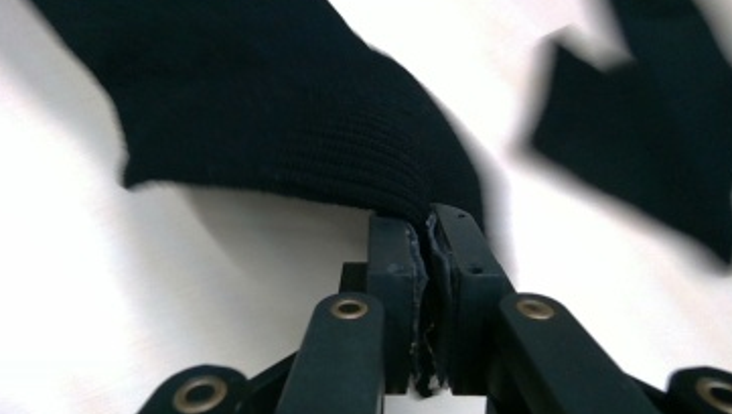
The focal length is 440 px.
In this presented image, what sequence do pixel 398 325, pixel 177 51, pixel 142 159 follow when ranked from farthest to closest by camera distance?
pixel 177 51 > pixel 142 159 > pixel 398 325

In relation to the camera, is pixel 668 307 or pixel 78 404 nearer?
pixel 78 404

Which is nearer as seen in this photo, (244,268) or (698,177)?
(244,268)

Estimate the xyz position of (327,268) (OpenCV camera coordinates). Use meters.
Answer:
(-0.013, 0.022, 0.156)

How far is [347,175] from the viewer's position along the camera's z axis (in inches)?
4.15

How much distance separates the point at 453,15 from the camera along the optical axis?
0.684ft

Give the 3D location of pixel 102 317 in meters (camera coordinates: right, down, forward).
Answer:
(-0.080, 0.034, 0.135)

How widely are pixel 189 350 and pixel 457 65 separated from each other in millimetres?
158

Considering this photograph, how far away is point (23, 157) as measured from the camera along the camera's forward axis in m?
0.144

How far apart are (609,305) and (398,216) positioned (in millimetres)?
129

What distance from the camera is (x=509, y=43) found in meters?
0.212

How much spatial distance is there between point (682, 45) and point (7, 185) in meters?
0.322

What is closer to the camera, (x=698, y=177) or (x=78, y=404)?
(x=78, y=404)

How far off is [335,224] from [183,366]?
68 millimetres

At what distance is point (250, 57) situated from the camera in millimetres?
150

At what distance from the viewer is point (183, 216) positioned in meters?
0.150

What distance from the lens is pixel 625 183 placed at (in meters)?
0.203

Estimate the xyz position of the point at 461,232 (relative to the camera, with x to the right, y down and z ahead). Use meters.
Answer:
(0.020, 0.005, 0.093)

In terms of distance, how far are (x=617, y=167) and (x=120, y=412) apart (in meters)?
0.220

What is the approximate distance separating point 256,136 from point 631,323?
0.168 meters

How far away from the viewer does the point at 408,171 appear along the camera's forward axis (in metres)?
0.106

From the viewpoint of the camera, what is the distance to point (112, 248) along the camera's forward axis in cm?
14.1

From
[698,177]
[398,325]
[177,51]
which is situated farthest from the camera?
[698,177]
